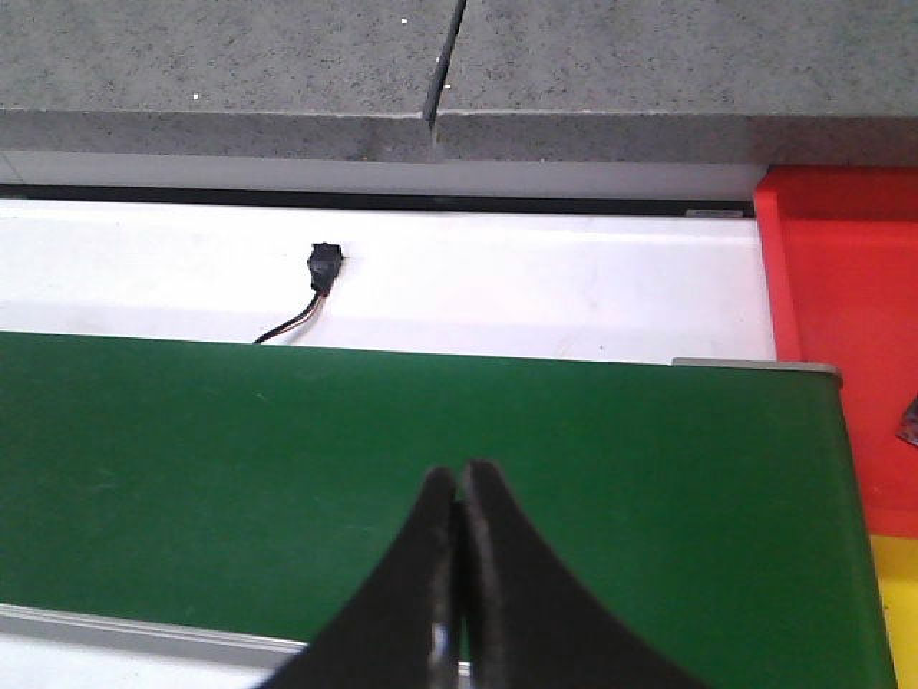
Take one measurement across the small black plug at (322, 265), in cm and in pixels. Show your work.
Actual size ~ 3.7 cm
Opposite edges: (315, 290), (330, 244)
Size in the image = sqrt((330 - 315)**2 + (290 - 244)**2) = 48 px
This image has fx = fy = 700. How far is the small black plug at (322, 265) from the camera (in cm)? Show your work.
Depth = focal length * actual size / size in the image = 700 * 3.7 / 48 = 54.0 cm
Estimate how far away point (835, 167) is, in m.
0.454
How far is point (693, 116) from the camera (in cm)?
43.1
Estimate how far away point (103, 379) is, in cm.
39.0
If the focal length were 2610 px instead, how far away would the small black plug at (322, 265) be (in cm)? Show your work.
Depth = focal length * actual size / size in the image = 2610 * 3.7 / 48 = 201.2 cm
